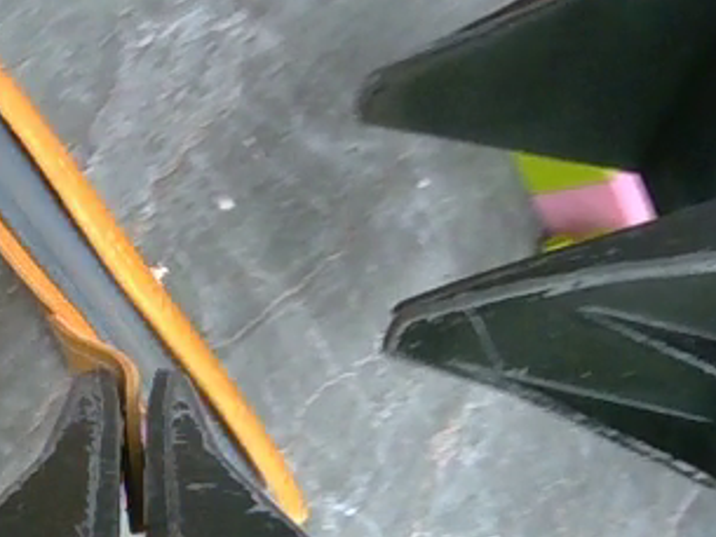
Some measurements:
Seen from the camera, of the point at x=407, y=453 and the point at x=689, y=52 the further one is the point at x=407, y=453.
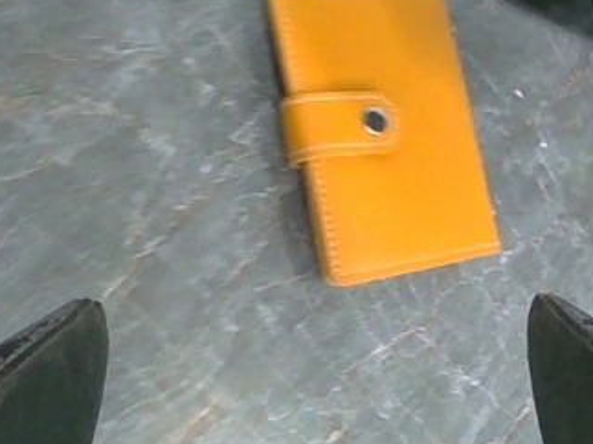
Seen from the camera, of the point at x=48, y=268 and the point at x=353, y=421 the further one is the point at x=353, y=421.
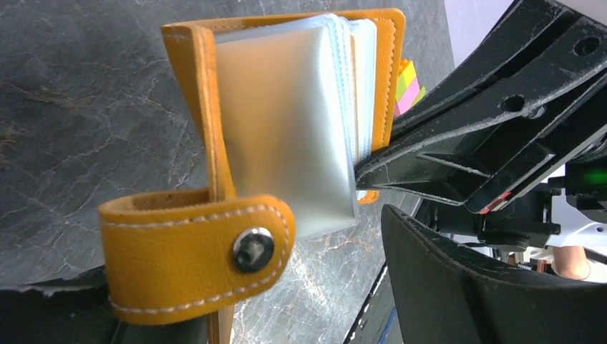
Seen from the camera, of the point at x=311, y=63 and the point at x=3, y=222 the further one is the point at x=3, y=222.
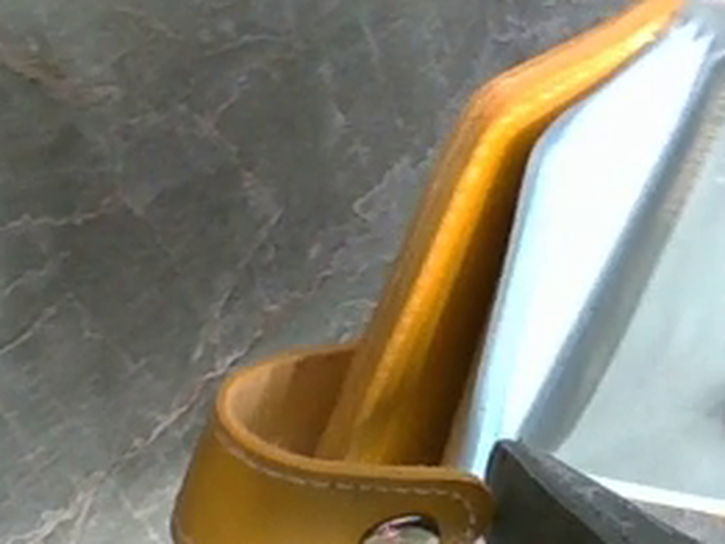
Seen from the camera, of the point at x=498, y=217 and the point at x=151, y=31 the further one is the point at x=151, y=31.
